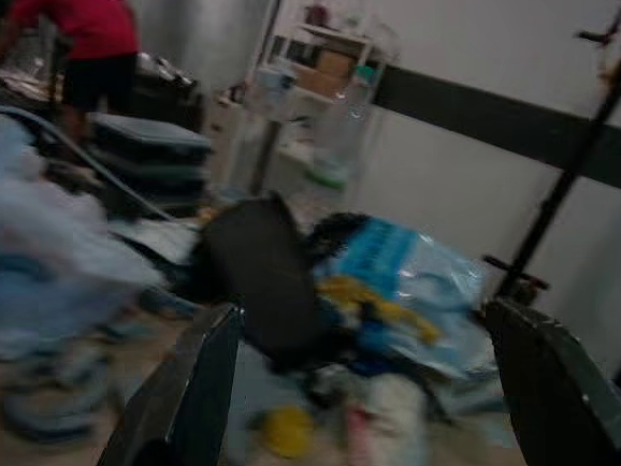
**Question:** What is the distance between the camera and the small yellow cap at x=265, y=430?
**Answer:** Somewhere near 0.292 m.

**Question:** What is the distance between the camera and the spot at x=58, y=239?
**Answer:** Somewhere near 0.274 m.

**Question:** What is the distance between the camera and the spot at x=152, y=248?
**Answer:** Somewhere near 0.434 m.

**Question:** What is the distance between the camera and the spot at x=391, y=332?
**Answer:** Somewhere near 0.363 m.

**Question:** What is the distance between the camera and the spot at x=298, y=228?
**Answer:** Somewhere near 0.435 m.

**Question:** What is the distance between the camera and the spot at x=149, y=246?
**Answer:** Somewhere near 0.438 m.

